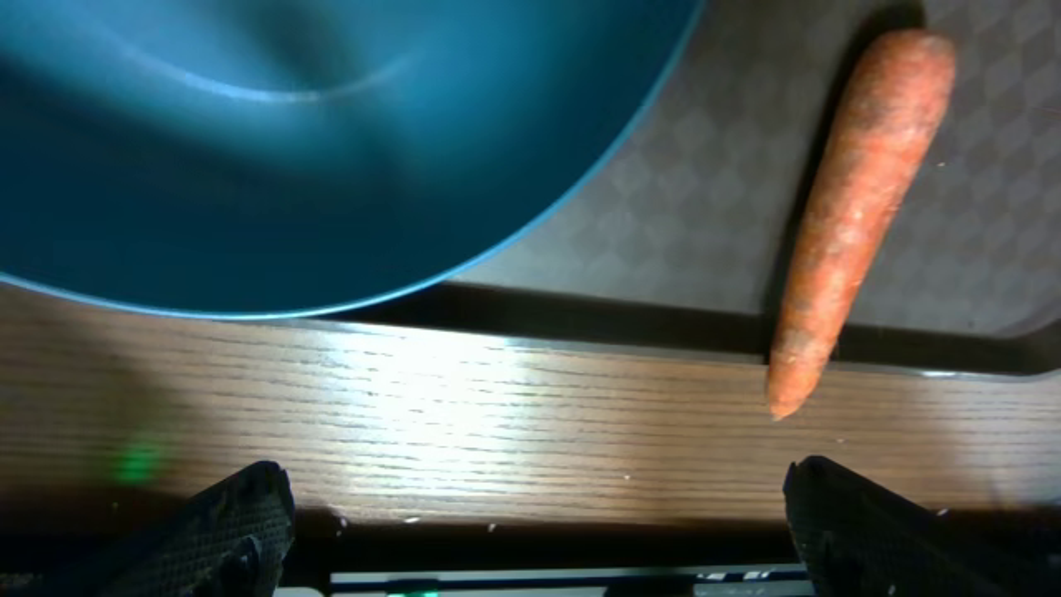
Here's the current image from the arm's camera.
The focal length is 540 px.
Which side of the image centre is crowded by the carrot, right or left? Right.
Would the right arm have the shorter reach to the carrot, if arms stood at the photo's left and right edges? Yes.
